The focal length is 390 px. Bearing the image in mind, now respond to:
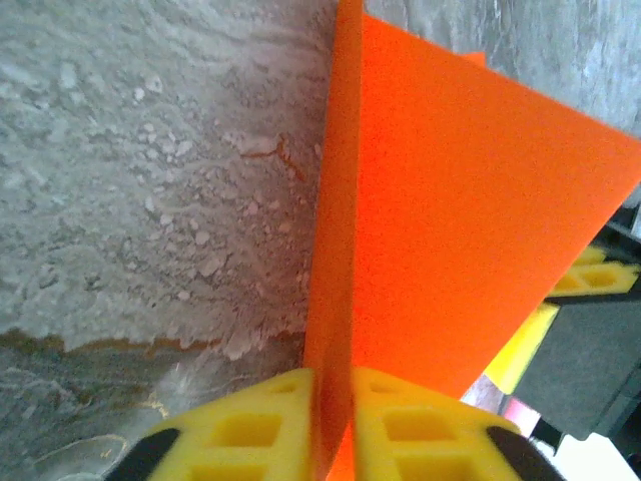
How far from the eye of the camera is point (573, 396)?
128mm

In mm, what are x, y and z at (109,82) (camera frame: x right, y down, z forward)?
(-36, -27, 66)

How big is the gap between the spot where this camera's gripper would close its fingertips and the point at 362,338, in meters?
0.025

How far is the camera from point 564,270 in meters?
0.115

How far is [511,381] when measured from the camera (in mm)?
127

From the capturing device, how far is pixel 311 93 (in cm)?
9.9

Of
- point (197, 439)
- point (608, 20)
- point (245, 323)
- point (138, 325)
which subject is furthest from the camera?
point (608, 20)

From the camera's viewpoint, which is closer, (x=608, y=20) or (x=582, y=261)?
(x=582, y=261)

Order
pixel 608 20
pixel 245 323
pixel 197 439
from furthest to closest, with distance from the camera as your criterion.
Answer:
1. pixel 608 20
2. pixel 245 323
3. pixel 197 439

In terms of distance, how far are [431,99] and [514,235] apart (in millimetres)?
45

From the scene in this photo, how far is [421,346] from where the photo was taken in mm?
117

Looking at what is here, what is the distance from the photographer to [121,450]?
8.6 cm

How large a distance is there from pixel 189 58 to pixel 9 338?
0.058m

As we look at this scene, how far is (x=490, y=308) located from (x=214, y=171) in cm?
8.7

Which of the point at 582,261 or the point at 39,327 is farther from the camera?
the point at 582,261

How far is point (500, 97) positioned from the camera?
107 millimetres

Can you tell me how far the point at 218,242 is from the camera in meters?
0.090

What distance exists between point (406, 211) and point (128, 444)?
0.088 metres

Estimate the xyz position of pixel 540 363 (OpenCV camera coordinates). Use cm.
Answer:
(6.8, 3.9, 12.4)

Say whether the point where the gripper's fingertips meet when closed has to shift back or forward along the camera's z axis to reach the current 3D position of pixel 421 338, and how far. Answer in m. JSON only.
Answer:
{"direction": "forward", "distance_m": 0.024}

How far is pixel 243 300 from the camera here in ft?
0.331

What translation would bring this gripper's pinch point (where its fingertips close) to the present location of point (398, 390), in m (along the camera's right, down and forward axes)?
(0.013, -0.006, -0.017)

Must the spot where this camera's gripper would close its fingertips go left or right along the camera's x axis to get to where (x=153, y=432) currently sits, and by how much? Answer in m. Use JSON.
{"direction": "left", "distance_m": 0.029}

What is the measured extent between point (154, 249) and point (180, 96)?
0.100ft

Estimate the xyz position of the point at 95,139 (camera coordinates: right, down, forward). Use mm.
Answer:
(-39, -17, 66)

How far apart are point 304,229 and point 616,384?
11.2 centimetres
